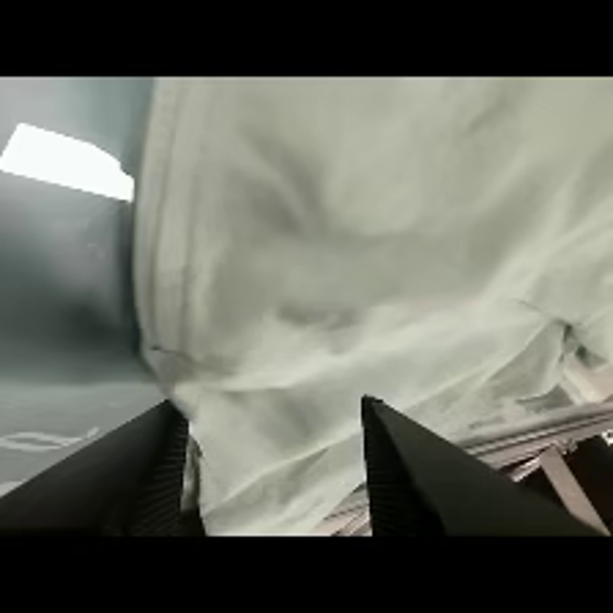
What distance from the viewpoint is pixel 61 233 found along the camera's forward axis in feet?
0.381

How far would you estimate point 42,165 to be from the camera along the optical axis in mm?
104

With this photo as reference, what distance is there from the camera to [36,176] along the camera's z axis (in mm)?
106
